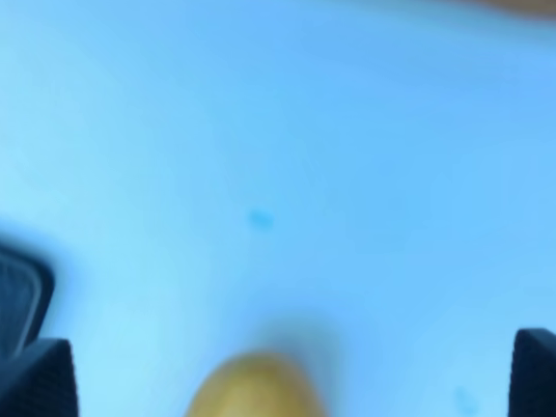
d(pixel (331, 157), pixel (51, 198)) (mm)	116
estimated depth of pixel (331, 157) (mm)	252
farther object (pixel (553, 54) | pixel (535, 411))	pixel (553, 54)
